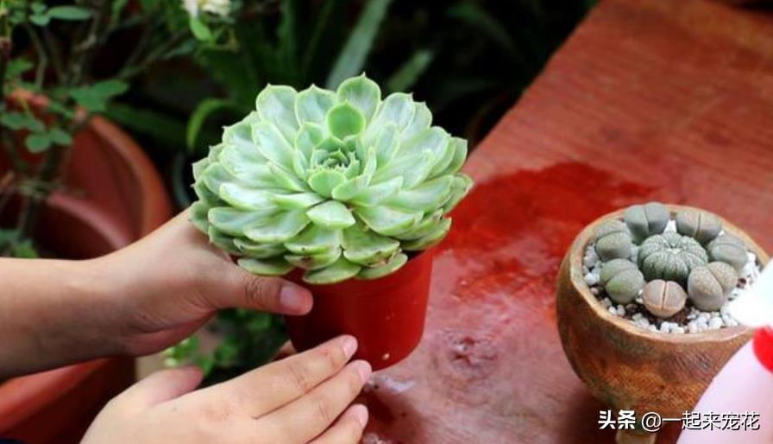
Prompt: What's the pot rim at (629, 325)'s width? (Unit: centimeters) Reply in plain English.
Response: The pot rim at (629, 325): about 8.9 centimetres.

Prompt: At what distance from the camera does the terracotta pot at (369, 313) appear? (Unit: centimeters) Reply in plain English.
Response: I'd say 79.8 centimetres.

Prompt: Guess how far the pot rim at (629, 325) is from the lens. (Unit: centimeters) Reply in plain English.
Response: It's 75.5 centimetres away.

